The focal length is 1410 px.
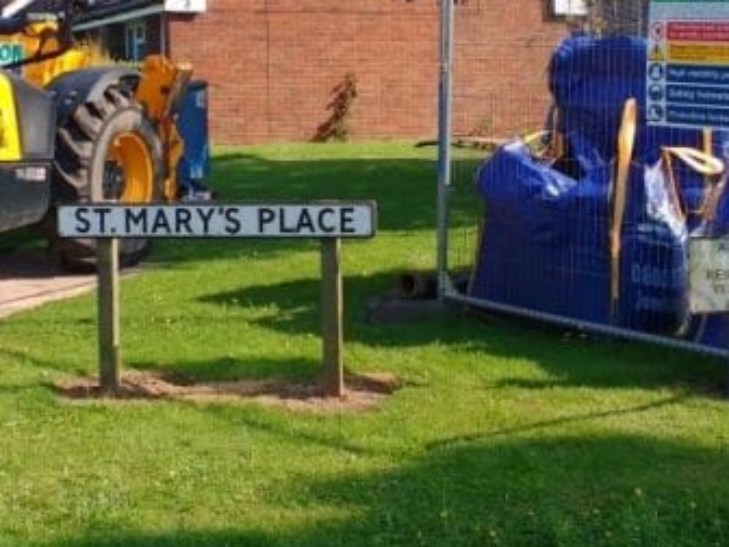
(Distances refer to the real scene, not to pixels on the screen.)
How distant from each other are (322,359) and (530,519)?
211cm

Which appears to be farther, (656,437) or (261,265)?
(261,265)

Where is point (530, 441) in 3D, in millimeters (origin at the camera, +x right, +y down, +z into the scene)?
(667, 674, 5753)

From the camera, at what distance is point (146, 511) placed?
505 cm

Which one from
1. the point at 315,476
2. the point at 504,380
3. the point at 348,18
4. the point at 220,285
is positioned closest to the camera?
the point at 315,476

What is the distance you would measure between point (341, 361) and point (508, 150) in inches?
75.5

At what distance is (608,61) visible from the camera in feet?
25.4

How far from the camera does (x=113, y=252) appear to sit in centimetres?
652

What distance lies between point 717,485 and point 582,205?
2532 millimetres

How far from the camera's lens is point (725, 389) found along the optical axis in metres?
6.55

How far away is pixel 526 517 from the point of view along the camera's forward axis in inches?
194

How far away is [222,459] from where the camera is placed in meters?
5.56

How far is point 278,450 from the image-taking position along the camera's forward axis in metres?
5.67

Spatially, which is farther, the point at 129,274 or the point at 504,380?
the point at 129,274

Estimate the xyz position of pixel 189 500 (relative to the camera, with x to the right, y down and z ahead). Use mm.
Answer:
(-633, 818, 5145)

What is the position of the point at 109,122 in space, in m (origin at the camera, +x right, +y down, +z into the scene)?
(-1.82, -1.08, 9.98)

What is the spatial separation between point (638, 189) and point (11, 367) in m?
3.31

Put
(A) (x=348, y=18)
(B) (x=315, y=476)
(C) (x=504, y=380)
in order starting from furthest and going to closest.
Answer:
(A) (x=348, y=18)
(C) (x=504, y=380)
(B) (x=315, y=476)

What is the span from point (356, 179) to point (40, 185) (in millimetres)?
7937

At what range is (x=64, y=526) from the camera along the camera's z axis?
492cm

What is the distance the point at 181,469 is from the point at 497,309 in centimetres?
286

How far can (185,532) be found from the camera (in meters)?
4.85
